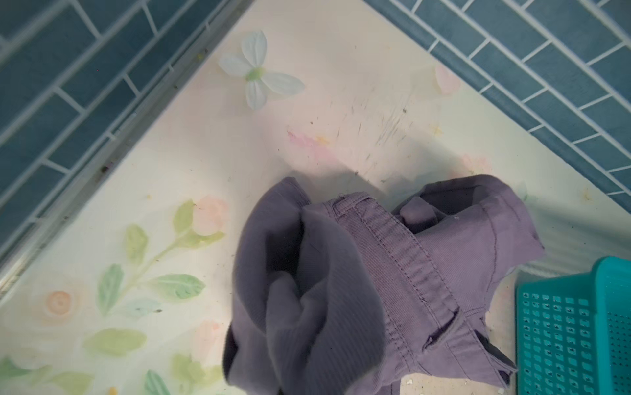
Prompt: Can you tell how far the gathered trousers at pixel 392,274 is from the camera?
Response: approx. 21.7 cm

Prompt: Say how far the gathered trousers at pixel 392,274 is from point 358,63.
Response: approx. 30.3 cm

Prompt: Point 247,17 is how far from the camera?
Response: approx. 31.7 cm

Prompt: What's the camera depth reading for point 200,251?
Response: approx. 25.3 cm

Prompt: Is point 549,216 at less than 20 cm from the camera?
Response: no

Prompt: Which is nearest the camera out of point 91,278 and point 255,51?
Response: point 91,278

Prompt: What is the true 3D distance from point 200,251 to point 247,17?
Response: approx. 31.2 cm

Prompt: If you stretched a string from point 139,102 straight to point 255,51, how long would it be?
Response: approx. 17.5 cm

